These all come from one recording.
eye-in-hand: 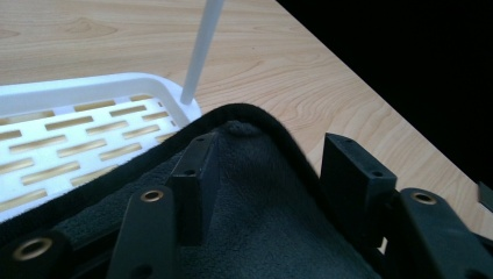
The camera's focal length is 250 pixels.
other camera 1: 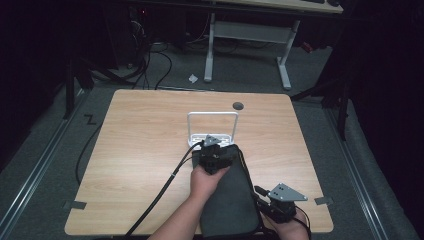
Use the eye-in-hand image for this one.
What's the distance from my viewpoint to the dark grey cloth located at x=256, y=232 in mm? 137 millimeters
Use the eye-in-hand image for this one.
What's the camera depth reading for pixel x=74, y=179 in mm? 120 millimeters
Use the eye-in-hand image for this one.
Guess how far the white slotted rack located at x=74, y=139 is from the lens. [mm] 131 millimeters
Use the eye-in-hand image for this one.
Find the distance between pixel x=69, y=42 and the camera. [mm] 189 millimeters
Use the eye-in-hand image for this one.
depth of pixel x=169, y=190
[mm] 70 millimeters
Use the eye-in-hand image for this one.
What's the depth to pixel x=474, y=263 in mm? 46 millimeters
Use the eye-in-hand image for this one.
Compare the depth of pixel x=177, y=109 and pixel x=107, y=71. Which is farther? pixel x=107, y=71
